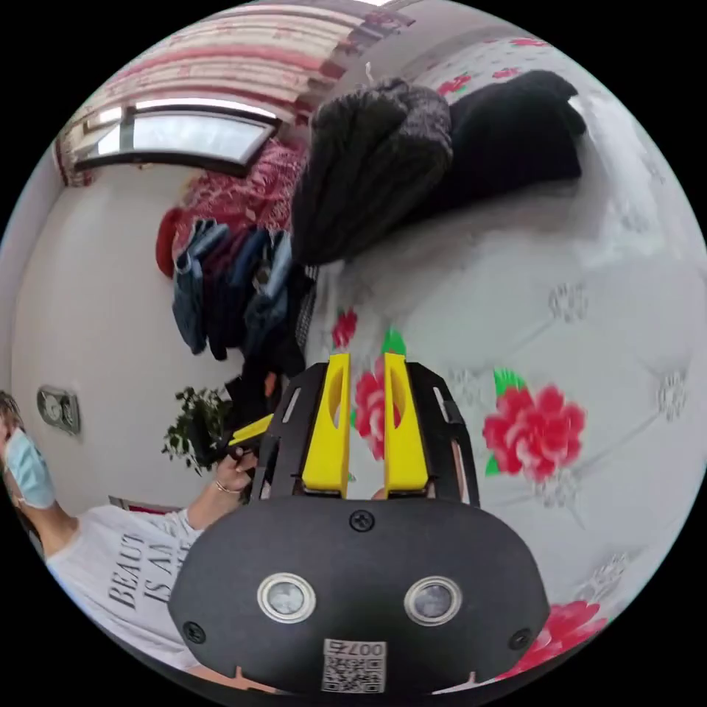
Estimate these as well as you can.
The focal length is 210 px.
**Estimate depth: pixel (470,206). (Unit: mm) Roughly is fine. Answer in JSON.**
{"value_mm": 126}

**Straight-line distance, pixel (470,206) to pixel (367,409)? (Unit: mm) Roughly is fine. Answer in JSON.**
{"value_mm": 202}

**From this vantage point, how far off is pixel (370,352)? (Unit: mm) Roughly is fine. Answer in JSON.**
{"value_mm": 199}

